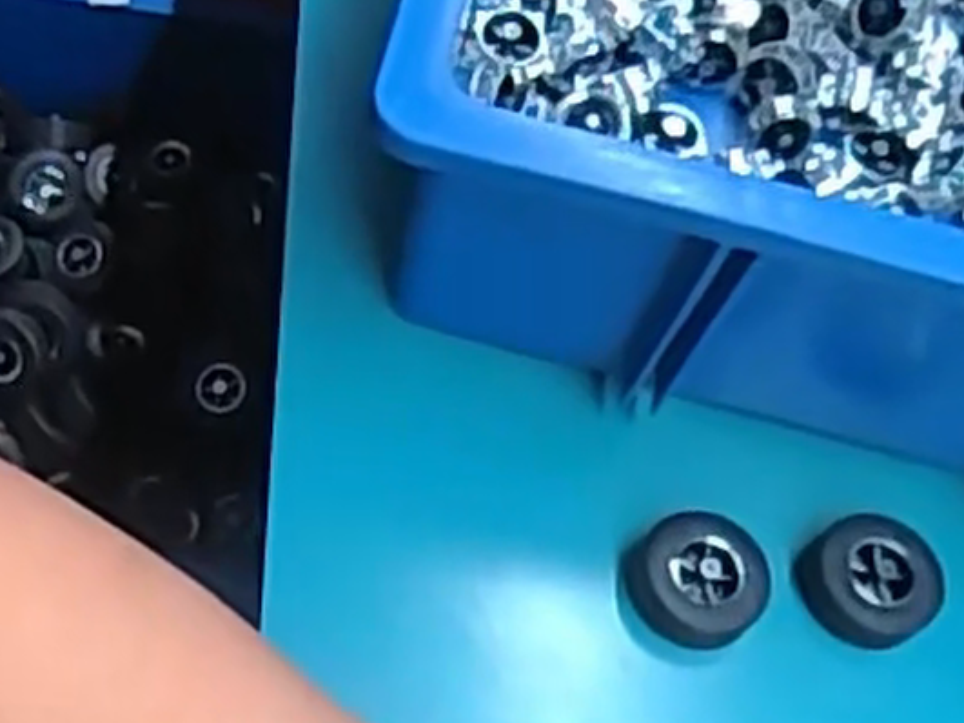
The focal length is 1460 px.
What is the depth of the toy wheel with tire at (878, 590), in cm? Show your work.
Edges: (795, 581), (944, 581)
Real size ≈ 4.3 cm
Size in pixels = 944 - 795 = 149 px
Depth = focal length × real size / size in pixels = 1460 × 4.3 / 149 = 42.1 cm
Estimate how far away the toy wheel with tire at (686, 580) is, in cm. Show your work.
Edges: (622, 579), (769, 579)
Real size ≈ 4.1 cm
Size in pixels = 769 - 622 = 147 px
Depth = focal length × real size / size in pixels = 1460 × 4.1 / 147 = 40.7 cm
